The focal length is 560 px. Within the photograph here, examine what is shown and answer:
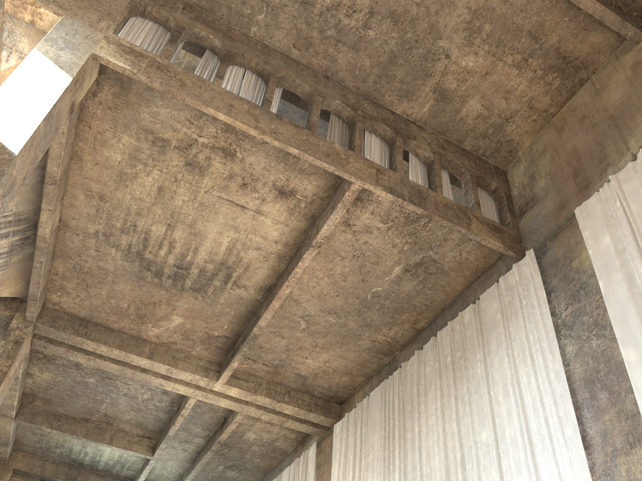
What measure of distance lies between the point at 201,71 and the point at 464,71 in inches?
193

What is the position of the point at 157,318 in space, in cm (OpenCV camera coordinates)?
(-394, 188, 1347)

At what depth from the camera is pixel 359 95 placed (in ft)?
38.2

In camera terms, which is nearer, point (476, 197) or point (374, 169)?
point (374, 169)

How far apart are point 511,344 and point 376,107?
5.32 meters

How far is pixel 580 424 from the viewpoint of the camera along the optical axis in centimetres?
771

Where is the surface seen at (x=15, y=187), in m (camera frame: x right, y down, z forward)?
(-3.71, -0.63, 6.98)

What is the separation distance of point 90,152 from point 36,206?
6.33 ft

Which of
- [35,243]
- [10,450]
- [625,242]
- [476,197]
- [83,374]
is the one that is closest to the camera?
[625,242]

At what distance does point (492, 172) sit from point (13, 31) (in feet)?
29.5

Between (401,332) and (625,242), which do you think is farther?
(401,332)

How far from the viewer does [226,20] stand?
11.0 m

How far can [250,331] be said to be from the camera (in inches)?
507

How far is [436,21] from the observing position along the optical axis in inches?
421

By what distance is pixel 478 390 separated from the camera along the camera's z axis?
987cm

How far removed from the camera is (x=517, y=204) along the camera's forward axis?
1163 centimetres

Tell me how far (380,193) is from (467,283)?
11.2 feet

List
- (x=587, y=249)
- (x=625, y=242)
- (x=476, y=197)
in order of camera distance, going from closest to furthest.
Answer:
(x=625, y=242), (x=587, y=249), (x=476, y=197)

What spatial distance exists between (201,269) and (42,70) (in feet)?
17.7

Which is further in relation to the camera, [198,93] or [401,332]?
[401,332]

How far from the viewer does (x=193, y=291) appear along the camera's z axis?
1272cm

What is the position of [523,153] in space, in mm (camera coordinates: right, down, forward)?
(4264, -1804, 12231)

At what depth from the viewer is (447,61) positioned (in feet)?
36.6
